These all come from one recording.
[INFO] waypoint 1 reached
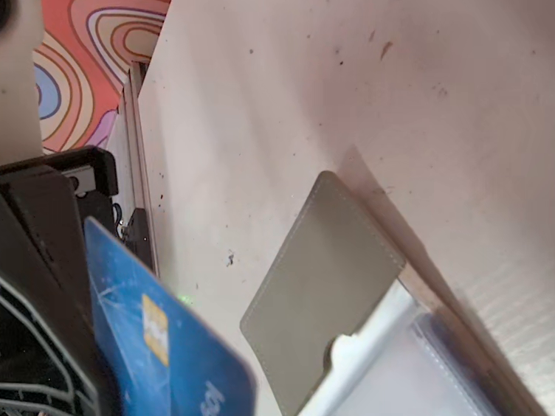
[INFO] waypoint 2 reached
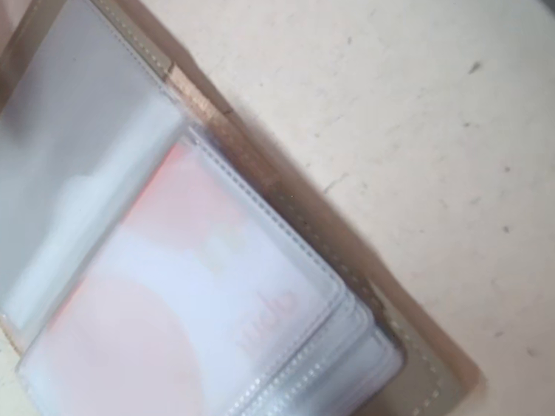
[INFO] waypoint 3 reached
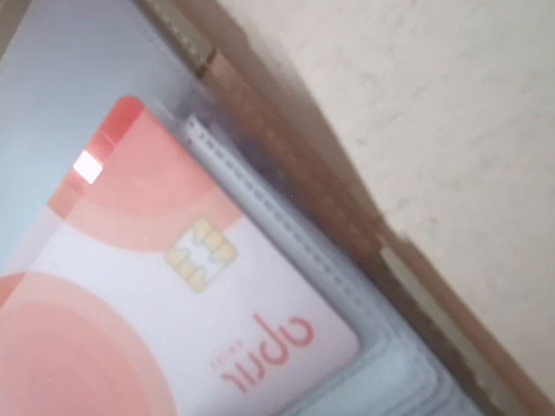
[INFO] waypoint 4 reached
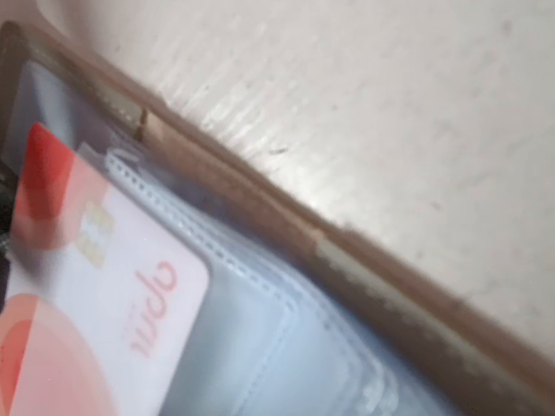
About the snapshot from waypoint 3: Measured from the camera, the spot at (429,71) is 8 centimeters away.
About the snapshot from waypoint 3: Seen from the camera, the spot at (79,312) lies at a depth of 9 centimeters.
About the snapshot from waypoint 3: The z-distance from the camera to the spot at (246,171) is 8 centimeters.
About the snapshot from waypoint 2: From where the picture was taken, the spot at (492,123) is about 11 centimeters away.
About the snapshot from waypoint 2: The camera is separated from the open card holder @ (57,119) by 15 centimeters.
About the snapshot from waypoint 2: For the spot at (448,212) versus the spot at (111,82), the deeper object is the spot at (111,82).
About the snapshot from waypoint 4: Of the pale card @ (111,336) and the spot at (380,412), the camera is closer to the spot at (380,412).
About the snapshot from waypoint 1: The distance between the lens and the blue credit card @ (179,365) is 9 centimeters.
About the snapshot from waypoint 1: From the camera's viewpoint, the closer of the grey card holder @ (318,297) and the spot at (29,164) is the spot at (29,164).
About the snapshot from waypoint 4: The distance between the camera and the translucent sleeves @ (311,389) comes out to 8 centimeters.
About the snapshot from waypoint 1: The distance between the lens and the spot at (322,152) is 26 centimeters.
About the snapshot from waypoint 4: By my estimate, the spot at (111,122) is 10 centimeters from the camera.
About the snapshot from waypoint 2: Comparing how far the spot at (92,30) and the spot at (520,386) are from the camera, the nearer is the spot at (520,386).
